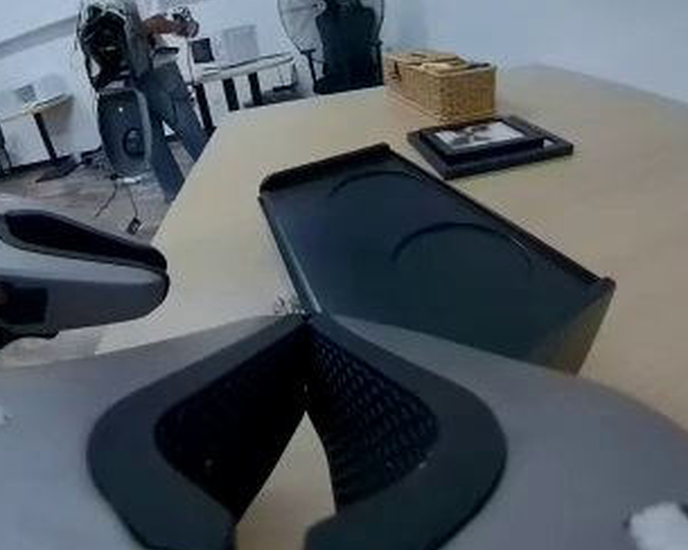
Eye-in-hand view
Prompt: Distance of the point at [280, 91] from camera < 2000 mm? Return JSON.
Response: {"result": false}

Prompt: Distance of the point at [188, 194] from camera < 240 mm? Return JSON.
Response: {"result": false}

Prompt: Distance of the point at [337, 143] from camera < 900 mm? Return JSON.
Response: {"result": true}

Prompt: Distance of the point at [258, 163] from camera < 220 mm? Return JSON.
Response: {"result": false}

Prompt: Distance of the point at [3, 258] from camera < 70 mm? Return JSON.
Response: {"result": false}

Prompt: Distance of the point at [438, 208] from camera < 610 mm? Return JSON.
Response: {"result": true}

